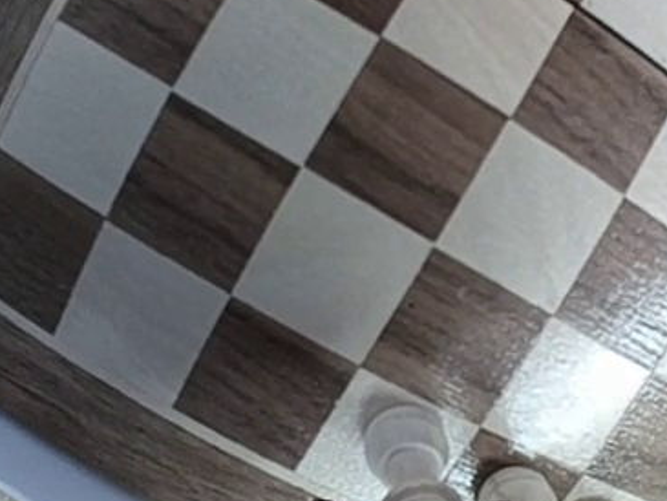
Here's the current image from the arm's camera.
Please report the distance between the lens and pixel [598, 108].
11.7 cm.
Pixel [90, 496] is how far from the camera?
13.0 cm.
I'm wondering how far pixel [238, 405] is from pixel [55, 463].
4.9 cm.
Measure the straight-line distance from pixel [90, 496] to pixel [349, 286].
7.9 cm.
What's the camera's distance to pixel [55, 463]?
13.2 cm.
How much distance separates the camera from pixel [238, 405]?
13.0 cm.
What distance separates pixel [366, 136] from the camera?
11.9 cm.
